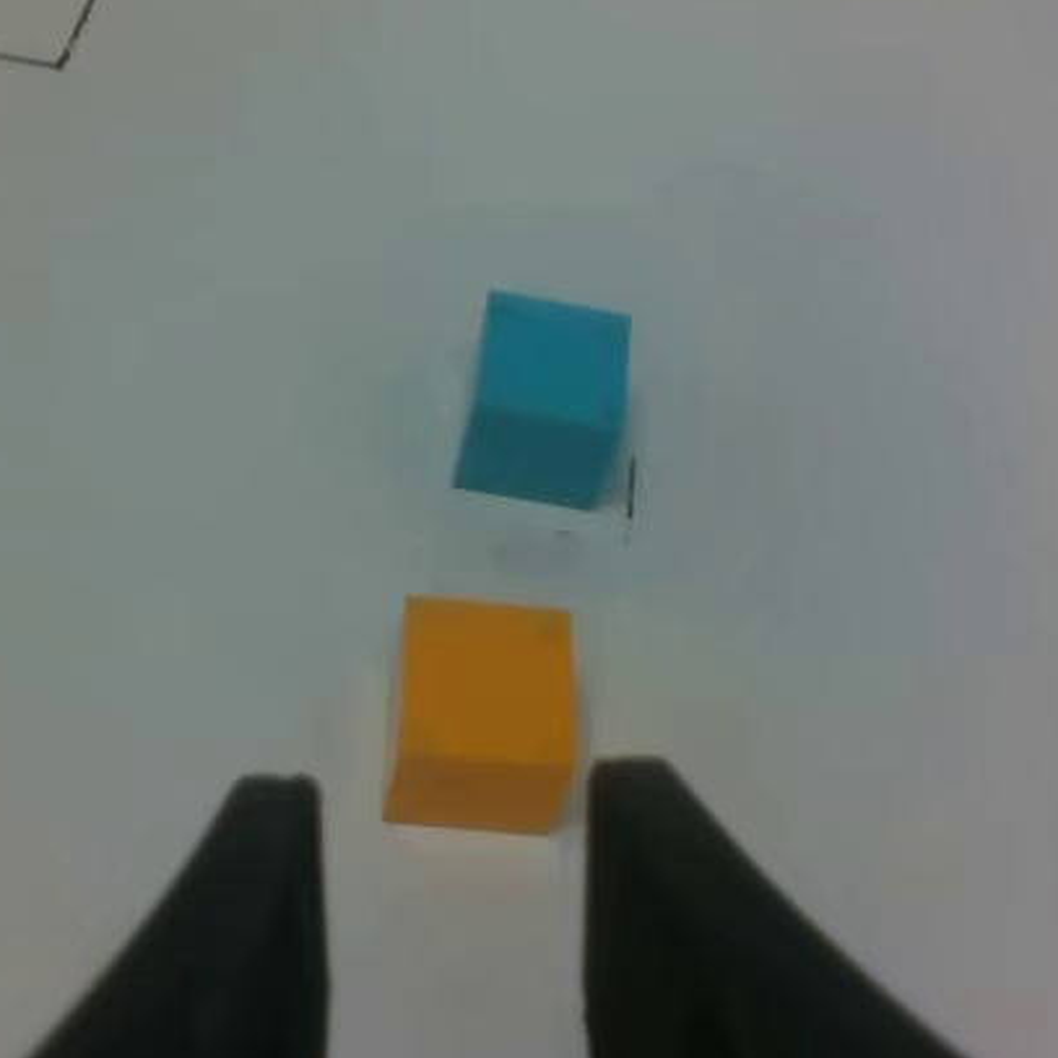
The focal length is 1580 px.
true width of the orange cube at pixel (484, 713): 40 mm
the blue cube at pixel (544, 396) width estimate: 41 mm
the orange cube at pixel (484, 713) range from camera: 350 mm
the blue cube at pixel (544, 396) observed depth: 412 mm
